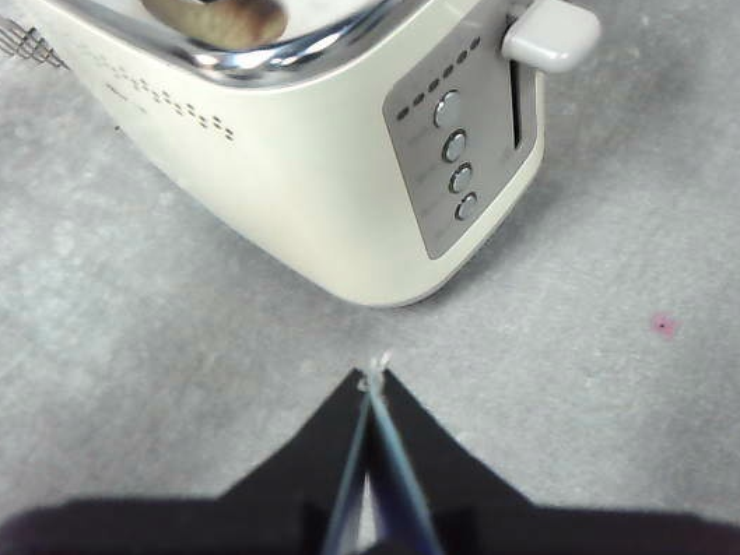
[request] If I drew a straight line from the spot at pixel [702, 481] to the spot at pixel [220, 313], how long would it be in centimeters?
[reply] 25.5 centimeters
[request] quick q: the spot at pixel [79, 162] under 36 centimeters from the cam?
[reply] nope
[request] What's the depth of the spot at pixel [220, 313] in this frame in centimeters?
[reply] 36.5 centimeters
